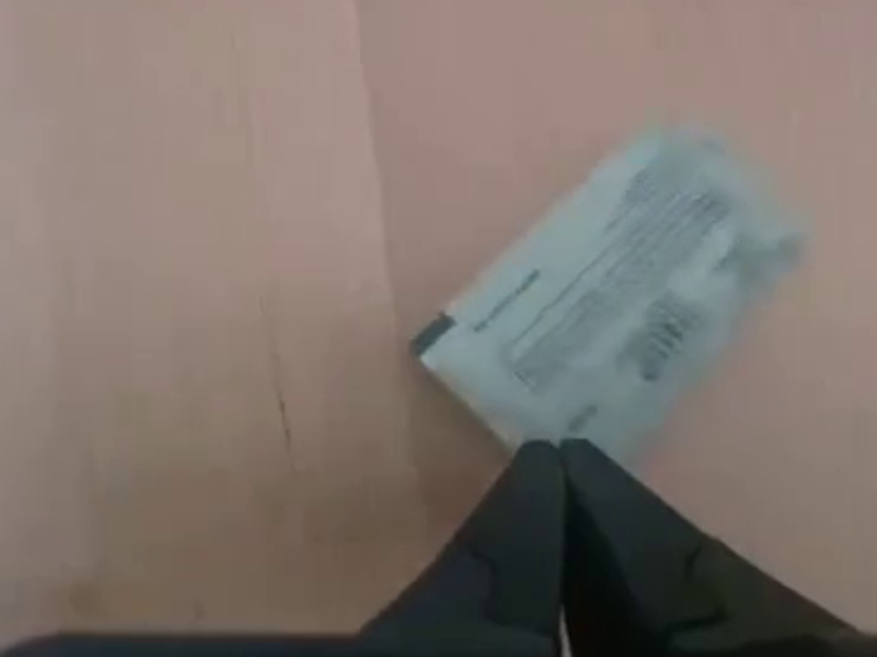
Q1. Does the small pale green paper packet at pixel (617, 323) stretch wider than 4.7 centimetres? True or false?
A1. False

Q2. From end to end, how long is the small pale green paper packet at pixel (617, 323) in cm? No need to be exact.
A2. 6 centimetres

